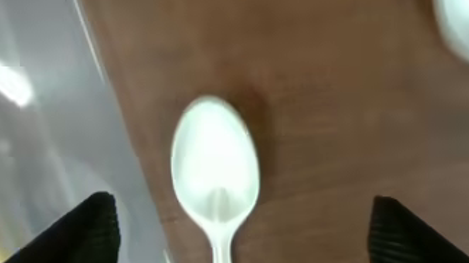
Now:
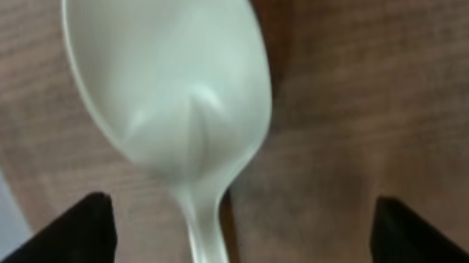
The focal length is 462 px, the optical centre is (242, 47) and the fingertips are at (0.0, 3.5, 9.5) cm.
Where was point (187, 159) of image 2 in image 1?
[217, 213]
